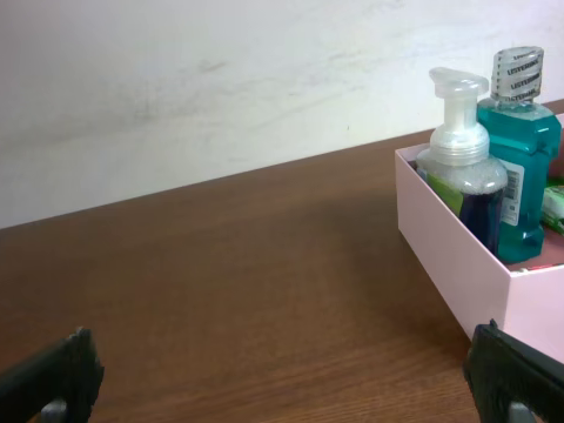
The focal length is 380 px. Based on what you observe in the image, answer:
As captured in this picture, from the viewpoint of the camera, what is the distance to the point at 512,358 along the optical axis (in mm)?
76

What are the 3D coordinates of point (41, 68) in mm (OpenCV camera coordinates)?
(-340, -202, 541)

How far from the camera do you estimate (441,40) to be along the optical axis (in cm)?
56.1

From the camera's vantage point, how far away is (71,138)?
0.590 m

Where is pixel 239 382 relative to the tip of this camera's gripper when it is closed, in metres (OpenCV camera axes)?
(-0.033, 0.097, 0.197)

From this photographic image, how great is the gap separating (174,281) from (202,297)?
0.052 meters

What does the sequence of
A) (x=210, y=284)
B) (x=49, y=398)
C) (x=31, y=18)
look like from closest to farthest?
(x=49, y=398)
(x=210, y=284)
(x=31, y=18)

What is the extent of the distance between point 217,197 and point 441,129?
0.361 metres

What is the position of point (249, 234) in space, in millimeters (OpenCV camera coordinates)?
(-39, 28, 470)

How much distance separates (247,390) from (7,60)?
0.555 metres

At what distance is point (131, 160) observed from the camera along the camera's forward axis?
614mm

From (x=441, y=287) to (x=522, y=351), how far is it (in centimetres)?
25.9

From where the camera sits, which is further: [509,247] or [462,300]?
[509,247]

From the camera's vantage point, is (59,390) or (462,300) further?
(462,300)

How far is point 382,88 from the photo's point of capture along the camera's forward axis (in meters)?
0.589

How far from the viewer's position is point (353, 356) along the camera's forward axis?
0.951 feet

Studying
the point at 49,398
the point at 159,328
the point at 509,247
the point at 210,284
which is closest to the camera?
the point at 49,398

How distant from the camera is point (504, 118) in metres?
0.284

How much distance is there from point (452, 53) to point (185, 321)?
0.533 metres

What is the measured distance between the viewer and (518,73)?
26.9cm

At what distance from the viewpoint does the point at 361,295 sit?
34.3cm

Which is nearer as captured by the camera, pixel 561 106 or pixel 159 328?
pixel 159 328

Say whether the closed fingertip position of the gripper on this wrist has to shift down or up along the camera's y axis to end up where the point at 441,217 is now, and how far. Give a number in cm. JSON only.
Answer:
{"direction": "up", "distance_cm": 2.9}

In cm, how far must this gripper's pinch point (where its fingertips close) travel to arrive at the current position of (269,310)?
26.2

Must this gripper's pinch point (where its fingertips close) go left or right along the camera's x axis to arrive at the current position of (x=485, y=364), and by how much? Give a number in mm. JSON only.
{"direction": "right", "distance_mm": 47}

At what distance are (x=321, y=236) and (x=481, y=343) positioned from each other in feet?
1.130

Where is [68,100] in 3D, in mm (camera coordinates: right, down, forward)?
(-314, -164, 563)
